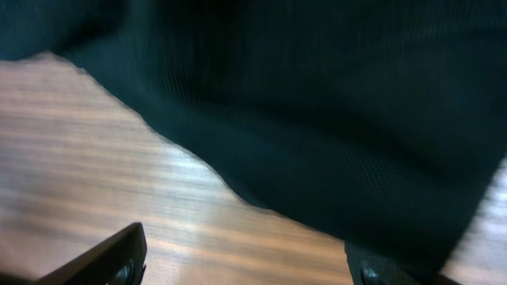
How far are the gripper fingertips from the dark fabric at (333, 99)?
2.6 inches
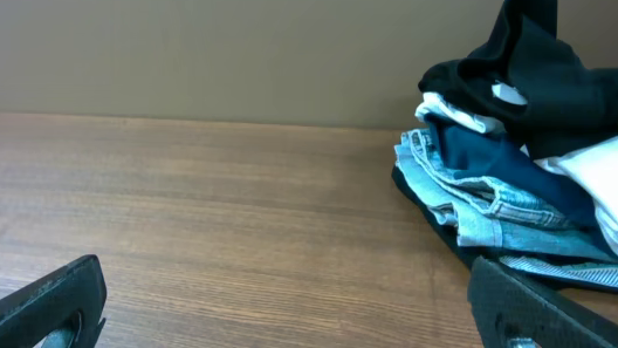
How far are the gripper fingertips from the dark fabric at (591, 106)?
11.8 inches
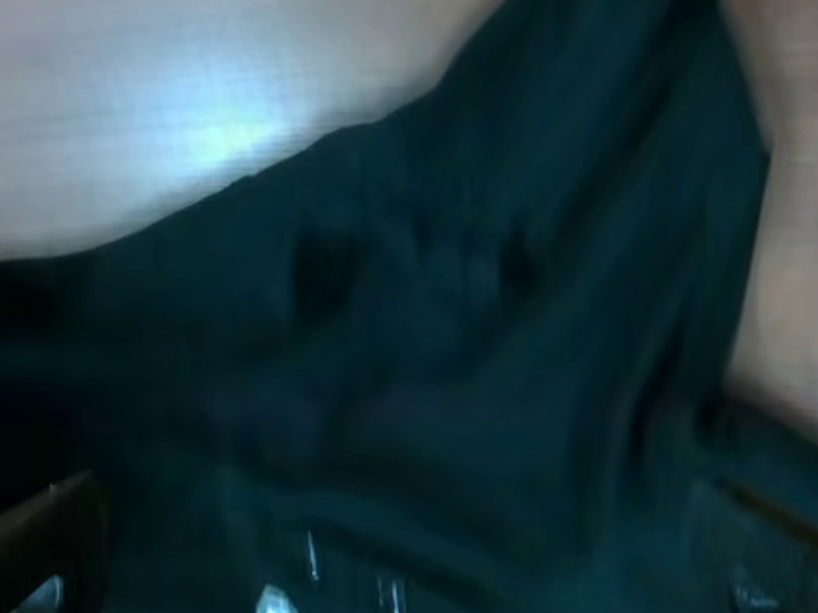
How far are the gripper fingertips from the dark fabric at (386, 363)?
7.1 inches
